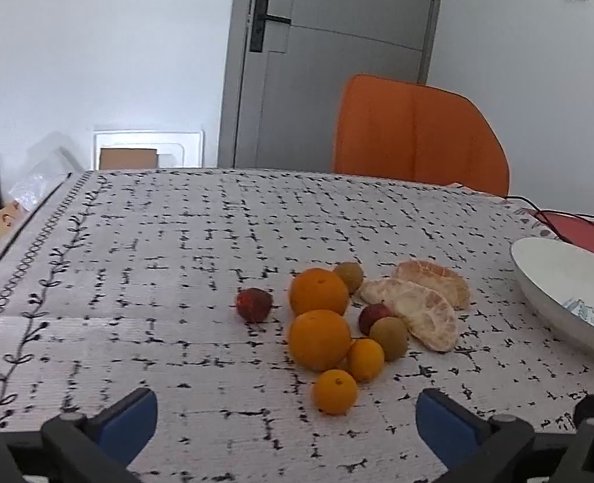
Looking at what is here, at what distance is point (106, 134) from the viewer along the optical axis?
5.308ft

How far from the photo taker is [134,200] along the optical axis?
46.2cm

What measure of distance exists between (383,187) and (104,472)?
23.26 inches

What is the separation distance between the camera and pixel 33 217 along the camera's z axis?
0.397 m

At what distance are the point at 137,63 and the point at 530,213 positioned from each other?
152.1cm

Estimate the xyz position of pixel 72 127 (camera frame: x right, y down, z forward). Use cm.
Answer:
(-92.8, -49.8, 158.4)

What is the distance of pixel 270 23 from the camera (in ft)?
5.223

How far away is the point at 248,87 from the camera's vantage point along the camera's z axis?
169.1 centimetres

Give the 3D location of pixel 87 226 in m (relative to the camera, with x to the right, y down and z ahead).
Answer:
(-0.208, -0.019, 0.393)

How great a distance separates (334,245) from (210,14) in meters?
1.497

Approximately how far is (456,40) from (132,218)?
5.416 ft

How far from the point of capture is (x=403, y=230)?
46.9 centimetres

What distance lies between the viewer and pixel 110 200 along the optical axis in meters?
0.456

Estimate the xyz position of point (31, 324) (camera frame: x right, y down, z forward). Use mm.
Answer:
(-179, 52, 245)

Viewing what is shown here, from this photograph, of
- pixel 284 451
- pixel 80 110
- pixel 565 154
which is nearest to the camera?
pixel 284 451

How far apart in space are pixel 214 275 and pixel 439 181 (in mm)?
773

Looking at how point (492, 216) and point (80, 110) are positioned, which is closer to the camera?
point (492, 216)

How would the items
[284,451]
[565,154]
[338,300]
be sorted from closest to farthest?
[284,451]
[338,300]
[565,154]

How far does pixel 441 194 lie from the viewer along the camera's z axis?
640 mm

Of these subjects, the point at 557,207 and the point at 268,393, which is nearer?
the point at 268,393

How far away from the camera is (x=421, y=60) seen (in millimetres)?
1790

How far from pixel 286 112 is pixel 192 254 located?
60.00 inches

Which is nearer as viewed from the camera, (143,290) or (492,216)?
(143,290)
